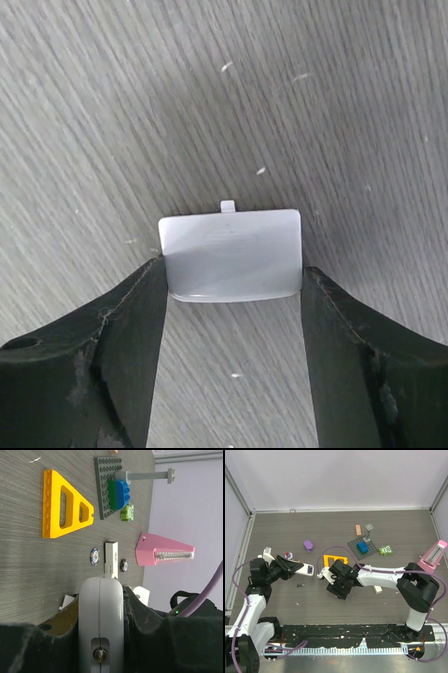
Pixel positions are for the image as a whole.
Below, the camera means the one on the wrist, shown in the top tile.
The small pale battery cover near (x=231, y=254) measures 0.05 metres across.
The range from the camera to the small pale battery cover near (x=231, y=254) is 0.15 metres.
